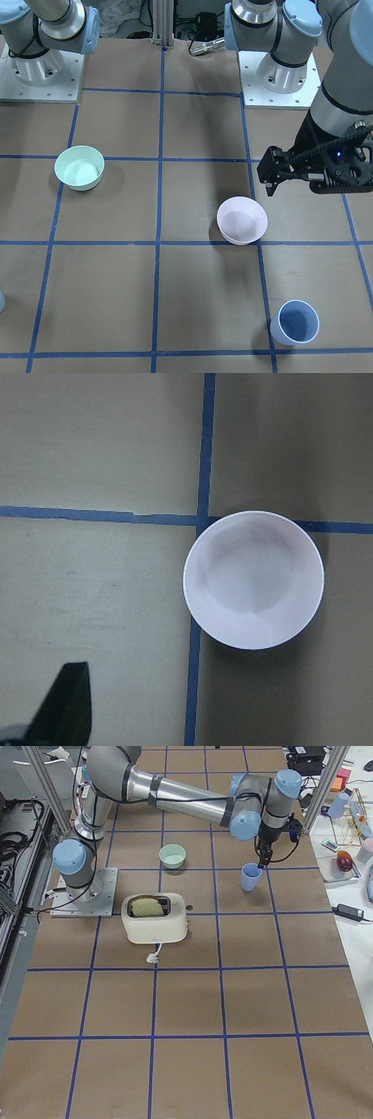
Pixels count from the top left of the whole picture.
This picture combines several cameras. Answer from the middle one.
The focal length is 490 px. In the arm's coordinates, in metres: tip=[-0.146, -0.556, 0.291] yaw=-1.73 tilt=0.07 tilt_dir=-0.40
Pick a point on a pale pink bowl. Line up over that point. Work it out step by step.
Pale pink bowl: at (254, 581)
Going straight down, the gripper lands at: (209, 544)
Error right in the picture ≈ 0.042 m
Error up in the picture ≈ -0.036 m
Picture right, in the arm's axes = (cos(yaw), sin(yaw)) = (cos(-1.73), sin(-1.73)) = (-0.159, -0.987)
Picture up, in the arm's axes = (-sin(yaw), cos(yaw)) = (0.987, -0.159)
Move = error right × picture right + error up × picture up = 0.042 × (-0.159, -0.987) + (-0.036) × (0.987, -0.159) = (-0.042, -0.036) m
Goal = tip + move = (-0.146, -0.556) + (-0.042, -0.036) = (-0.188, -0.592) m
Length of the move = √((-0.042)² + (-0.036)²) = 0.055 m
Lined up before the move (within 0.02 m)? 0.055 ≥ 0.02, so no
